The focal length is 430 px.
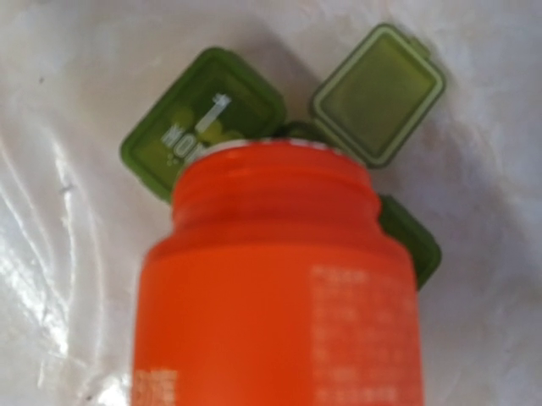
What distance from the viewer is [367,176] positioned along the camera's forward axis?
7.9 cm

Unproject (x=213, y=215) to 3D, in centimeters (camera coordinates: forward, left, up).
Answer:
(6.7, 0.8, -0.2)

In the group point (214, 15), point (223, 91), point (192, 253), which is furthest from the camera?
point (214, 15)

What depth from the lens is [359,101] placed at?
122 mm

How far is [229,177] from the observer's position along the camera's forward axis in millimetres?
70

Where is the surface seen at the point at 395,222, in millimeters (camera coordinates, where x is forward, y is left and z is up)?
(114, -35, -5)

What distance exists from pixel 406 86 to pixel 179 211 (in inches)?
3.26

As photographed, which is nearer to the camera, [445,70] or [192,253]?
[192,253]

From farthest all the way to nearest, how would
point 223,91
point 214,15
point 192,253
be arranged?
point 214,15
point 223,91
point 192,253

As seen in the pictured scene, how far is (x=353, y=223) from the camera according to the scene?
68 millimetres

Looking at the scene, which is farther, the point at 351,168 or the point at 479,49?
the point at 479,49

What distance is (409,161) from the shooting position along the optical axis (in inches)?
5.43

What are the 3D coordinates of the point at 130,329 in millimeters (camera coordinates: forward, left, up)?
(137, 45, -42)

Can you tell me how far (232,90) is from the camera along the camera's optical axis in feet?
0.36

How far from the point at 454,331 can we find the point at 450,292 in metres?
0.01

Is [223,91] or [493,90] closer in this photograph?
[223,91]

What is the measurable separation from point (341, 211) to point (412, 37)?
3.72 inches

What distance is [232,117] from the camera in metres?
0.11

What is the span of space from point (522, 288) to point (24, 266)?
17.6 cm

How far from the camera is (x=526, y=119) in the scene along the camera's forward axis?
5.47 inches

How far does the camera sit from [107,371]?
0.14 metres

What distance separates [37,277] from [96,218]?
0.03m

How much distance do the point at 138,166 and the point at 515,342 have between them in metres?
0.15
